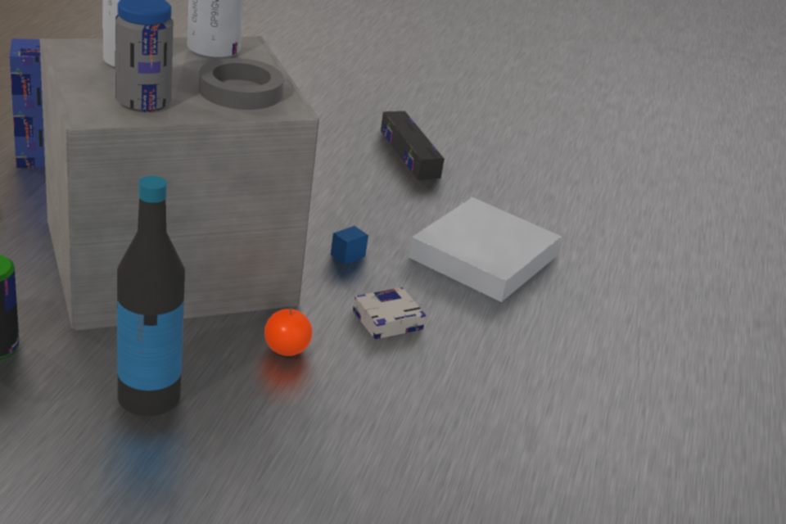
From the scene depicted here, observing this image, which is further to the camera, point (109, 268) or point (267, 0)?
point (267, 0)

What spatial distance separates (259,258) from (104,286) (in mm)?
208

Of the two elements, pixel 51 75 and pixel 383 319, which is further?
pixel 383 319

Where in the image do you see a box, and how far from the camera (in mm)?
(412,145), 1922 mm

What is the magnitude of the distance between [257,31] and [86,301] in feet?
3.776

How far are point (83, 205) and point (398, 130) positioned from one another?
2.546ft

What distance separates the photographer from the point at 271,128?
1.356m

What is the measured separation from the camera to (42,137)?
5.675 feet

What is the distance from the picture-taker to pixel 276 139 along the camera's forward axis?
136.7 centimetres

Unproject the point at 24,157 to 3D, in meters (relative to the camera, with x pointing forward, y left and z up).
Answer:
(1.742, 0.599, 0.169)

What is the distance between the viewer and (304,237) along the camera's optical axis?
146.7cm

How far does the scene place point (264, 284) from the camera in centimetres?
148.6

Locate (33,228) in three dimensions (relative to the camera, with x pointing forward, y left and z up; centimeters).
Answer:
(160.6, 53.8, 5.1)

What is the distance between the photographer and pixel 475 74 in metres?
2.356

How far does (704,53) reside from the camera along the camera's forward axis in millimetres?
2673

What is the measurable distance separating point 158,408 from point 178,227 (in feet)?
0.788

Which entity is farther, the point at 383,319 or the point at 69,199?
the point at 383,319

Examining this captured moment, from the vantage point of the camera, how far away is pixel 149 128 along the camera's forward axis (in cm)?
129.4
